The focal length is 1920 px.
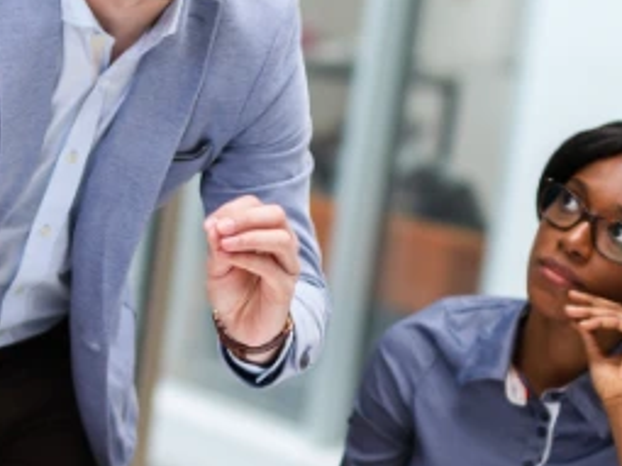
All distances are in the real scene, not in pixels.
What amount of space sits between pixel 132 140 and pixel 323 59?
2.67 meters

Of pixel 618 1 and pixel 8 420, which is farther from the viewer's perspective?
pixel 618 1

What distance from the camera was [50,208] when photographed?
263 centimetres

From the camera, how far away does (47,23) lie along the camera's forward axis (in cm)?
256

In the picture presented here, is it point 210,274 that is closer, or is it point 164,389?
point 210,274

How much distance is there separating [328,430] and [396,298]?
17.2 inches

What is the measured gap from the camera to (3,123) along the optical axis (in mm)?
2535

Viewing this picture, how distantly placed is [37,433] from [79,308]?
0.72 feet

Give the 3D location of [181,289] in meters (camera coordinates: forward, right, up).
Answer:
(5.20, -0.35, -0.15)

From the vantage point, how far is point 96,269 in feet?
8.74

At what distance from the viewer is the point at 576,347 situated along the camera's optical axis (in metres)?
2.94

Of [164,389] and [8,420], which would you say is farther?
[164,389]

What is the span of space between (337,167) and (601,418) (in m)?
2.52

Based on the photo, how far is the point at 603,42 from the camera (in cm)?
569

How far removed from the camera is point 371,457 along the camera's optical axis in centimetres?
291

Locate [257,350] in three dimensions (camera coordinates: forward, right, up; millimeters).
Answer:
(2544, -71, -154)

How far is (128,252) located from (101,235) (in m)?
0.05

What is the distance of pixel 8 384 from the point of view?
2.74 metres

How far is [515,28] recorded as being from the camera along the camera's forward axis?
5.61m

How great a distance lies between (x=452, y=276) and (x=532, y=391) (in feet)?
8.91

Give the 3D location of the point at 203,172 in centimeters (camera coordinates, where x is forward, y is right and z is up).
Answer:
(286, -16, 9)
